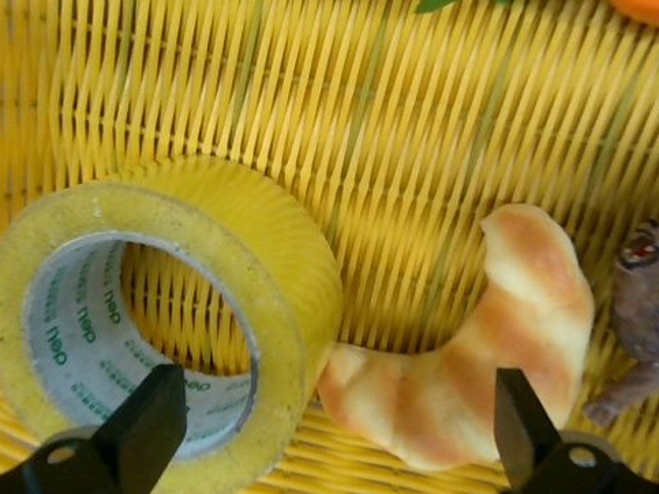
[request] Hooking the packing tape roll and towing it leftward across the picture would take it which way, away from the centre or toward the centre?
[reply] away from the centre
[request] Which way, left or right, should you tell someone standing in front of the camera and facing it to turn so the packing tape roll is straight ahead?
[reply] right
